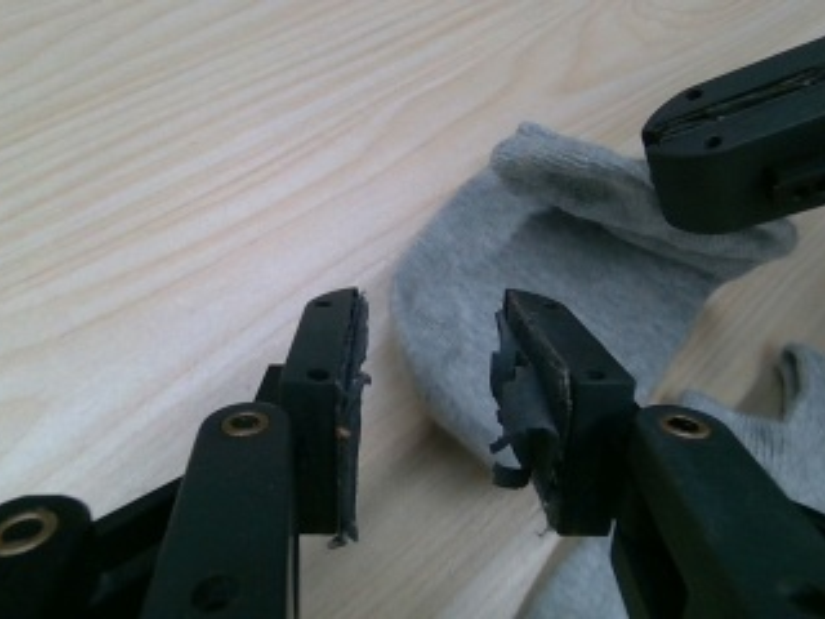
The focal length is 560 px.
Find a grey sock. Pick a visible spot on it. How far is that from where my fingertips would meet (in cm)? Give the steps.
Where the fingertips would meet: at (435, 341), depth ≈ 11.2 cm
Grey sock: at (553, 228), depth ≈ 17.0 cm
Forward = object depth − fingertip depth = 17.0 − 11.2 = 5.8 cm
Right of the fingertips ≈ 4.2 cm
Down from the fingertips ≈ -3.1 cm
Total distance = √(forward² + right² + down²) = √(5.8² + 4.2² + (-3.1)²) = 7.8 cm
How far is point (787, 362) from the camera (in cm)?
15.9
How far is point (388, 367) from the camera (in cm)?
14.1
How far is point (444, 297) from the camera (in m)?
0.151
